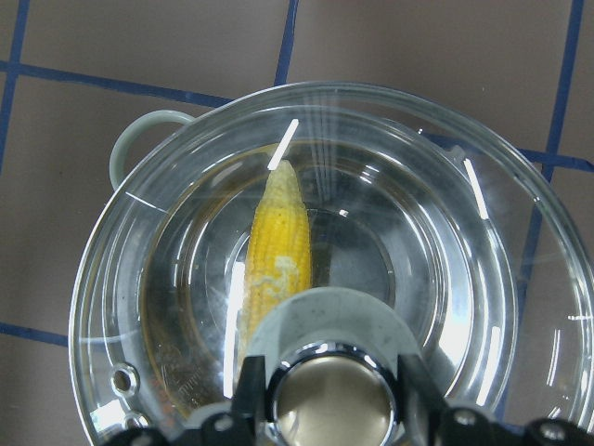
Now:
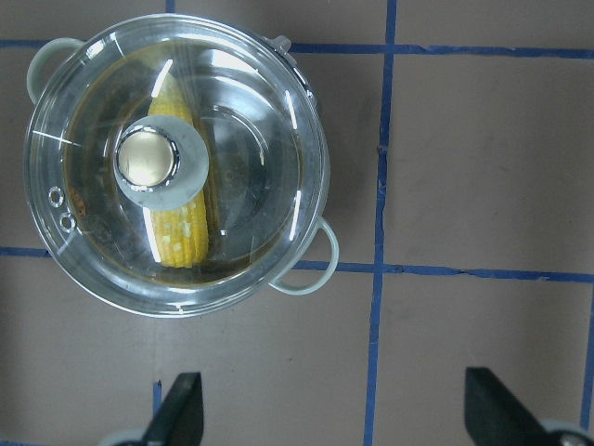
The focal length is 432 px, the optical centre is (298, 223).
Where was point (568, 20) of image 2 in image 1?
out of view
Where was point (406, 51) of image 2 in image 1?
[571, 165]
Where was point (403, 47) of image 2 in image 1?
[567, 160]
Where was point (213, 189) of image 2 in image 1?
hidden
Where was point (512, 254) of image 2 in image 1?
out of view
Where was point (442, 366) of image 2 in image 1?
out of view
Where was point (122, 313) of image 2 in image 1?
hidden
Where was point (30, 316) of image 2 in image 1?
[45, 419]
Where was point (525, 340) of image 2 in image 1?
out of view
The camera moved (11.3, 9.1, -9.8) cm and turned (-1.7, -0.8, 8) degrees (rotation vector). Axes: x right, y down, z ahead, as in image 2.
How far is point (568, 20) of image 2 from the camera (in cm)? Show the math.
Same point in image 1: out of view, so can't triangulate
Depth ~ 45.0 cm
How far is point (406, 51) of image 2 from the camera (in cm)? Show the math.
Same point in image 1: (571, 165)
Lens distortion: small
With the camera's turn undone = (571, 165) rotated by (1.7, 0.8, -8) degrees = (569, 113)
Shift in x = 569 - 406 = 163 px
Pixels from centre = 569 - 298 = 271 px
Depth = (focal length * move right - pixels from centre * move ahead) / shift = (432 * 11.3 - 271 * (-9.8)) / 163 = (4881.6 - (-2655.8)) / 163 = 7537.4 / 163 = 46.2 cm
